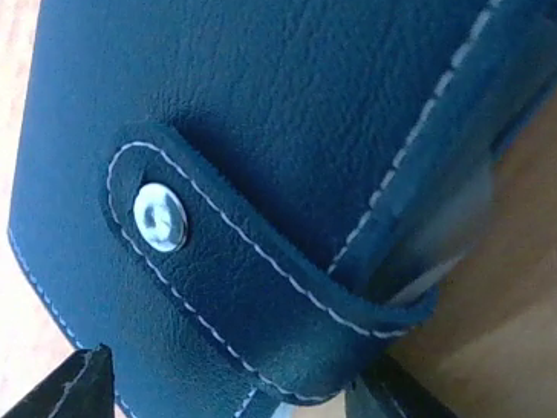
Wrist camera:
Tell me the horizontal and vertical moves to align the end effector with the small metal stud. 1.0 centimetres to the left and 3.2 centimetres up
